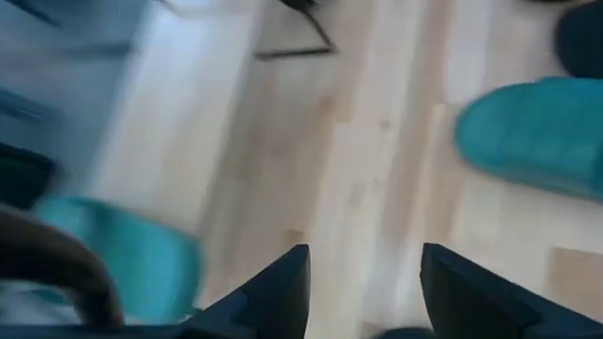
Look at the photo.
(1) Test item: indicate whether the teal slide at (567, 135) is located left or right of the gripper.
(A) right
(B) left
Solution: A
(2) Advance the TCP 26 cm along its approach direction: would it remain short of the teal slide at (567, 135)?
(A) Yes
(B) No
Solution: B
